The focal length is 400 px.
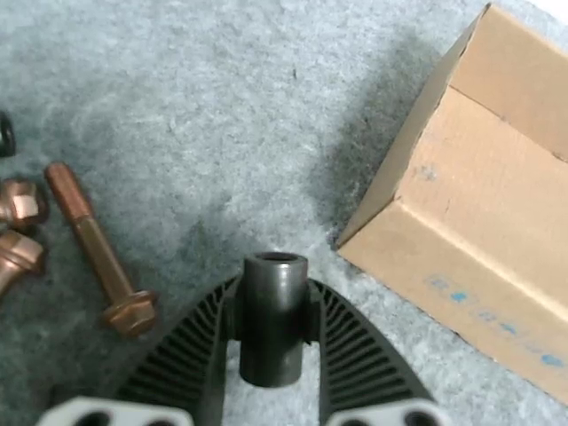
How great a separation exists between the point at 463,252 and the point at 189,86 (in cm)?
14.1

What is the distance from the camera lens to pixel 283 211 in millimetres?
177

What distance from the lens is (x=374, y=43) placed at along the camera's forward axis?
0.247 meters

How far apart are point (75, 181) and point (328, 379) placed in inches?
4.82

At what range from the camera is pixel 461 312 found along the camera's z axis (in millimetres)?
161

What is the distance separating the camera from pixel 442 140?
22.4 cm

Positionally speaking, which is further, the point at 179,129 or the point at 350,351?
the point at 179,129

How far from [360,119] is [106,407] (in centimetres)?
18.2

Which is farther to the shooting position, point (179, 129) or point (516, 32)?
point (516, 32)

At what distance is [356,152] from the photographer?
20.4cm

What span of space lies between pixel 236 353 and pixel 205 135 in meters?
0.096

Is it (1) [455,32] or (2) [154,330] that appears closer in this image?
(2) [154,330]

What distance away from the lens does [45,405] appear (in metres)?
0.125

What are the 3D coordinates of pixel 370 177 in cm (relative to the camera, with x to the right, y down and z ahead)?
(3.8, -1.8, 20.0)

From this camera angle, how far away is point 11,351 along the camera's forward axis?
128mm

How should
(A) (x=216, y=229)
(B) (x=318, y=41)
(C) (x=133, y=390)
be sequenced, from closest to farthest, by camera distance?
(C) (x=133, y=390) < (A) (x=216, y=229) < (B) (x=318, y=41)

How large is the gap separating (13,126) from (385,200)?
0.148m

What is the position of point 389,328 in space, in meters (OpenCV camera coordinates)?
(0.040, 0.048, 0.168)

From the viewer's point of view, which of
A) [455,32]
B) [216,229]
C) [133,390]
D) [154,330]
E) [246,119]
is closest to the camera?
[133,390]

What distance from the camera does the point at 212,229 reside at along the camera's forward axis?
16.4 centimetres

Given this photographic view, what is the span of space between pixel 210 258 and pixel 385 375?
9.1cm

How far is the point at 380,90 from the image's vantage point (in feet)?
0.753

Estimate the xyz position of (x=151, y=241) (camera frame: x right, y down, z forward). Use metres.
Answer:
(-0.055, 0.011, 0.155)
